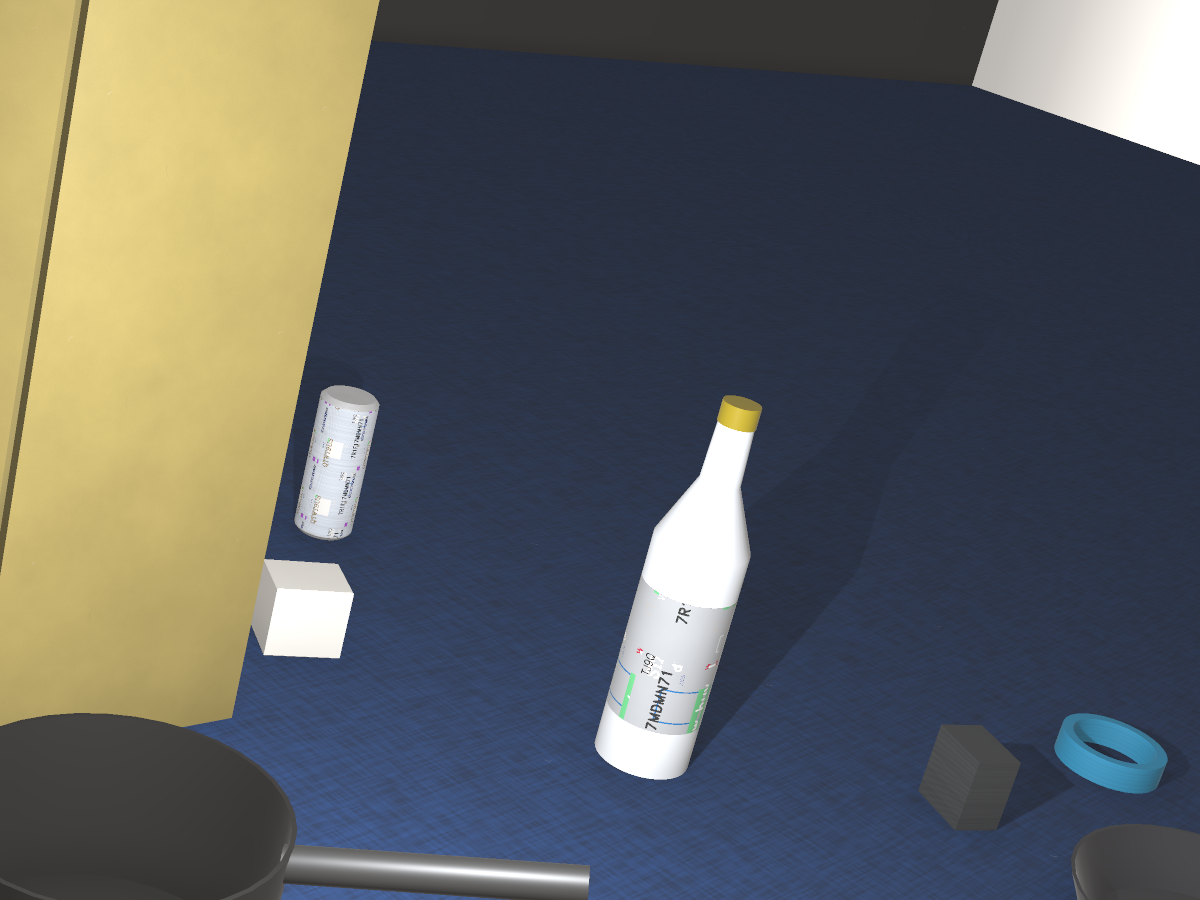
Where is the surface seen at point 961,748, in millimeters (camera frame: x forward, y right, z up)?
(1534, 288, -237)

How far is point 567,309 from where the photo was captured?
2.65 metres

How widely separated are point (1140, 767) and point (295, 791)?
755 mm

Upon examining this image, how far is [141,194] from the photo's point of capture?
118.4 centimetres

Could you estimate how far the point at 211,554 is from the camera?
134.2 cm

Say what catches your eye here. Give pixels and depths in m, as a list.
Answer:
- block (969,777): 1.522 m
- box (301,609): 1.515 m

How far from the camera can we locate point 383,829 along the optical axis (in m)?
1.33

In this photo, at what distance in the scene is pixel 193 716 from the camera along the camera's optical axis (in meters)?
1.39

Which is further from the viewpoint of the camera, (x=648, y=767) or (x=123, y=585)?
(x=648, y=767)

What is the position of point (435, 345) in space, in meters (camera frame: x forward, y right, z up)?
(2.361, -0.201, 0.128)

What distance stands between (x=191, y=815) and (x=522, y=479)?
0.87 meters

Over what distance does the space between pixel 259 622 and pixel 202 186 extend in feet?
1.47

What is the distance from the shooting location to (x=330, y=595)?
1.52 metres

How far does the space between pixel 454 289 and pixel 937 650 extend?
3.277ft

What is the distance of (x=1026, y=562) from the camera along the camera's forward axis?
2159 millimetres

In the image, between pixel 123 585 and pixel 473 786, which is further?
pixel 473 786

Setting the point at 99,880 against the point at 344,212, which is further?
the point at 344,212

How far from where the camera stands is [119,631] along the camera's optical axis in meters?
1.31
